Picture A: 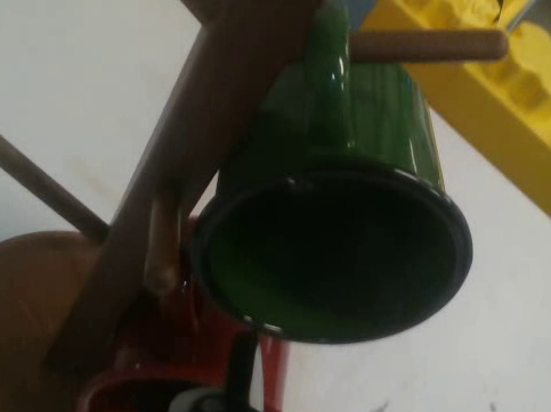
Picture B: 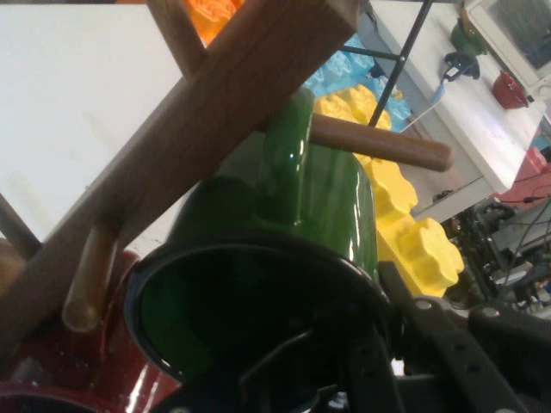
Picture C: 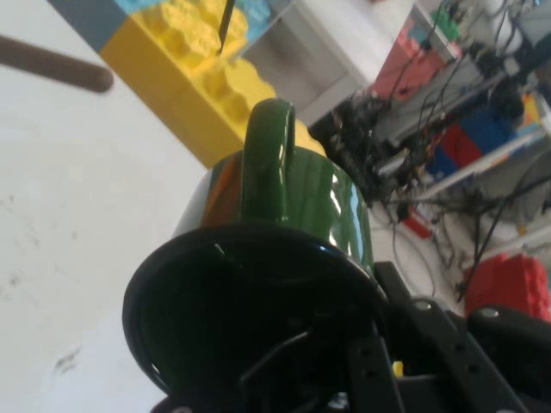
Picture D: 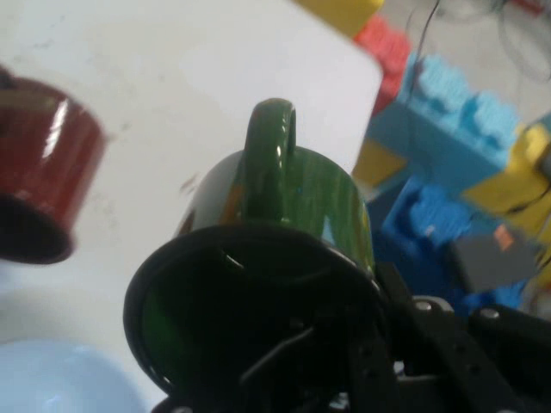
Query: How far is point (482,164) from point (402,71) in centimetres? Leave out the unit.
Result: 32.7
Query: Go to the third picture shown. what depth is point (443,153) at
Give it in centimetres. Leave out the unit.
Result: 244.6
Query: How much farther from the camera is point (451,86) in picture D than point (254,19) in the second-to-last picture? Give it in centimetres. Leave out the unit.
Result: 28.8
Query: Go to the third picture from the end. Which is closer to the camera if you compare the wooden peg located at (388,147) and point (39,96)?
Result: wooden peg located at (388,147)
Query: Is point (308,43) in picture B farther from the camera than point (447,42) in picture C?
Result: nope
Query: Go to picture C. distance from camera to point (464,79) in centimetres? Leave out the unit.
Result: 160.2
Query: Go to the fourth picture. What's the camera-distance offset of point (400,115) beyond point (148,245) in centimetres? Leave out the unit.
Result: 86.7
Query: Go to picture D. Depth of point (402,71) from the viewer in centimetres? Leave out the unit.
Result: 123.0
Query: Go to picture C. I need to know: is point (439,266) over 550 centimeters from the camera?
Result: nope
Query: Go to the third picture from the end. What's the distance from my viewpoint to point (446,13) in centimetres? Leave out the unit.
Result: 163.9
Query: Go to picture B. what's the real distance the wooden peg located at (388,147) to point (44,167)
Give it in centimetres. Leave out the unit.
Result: 31.6
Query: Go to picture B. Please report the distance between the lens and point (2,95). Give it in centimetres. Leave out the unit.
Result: 40.8
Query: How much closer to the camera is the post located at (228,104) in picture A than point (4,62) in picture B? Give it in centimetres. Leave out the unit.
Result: 20.8
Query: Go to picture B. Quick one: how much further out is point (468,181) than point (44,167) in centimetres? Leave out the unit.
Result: 76.9
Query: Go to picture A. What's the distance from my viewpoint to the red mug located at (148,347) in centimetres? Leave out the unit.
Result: 29.6
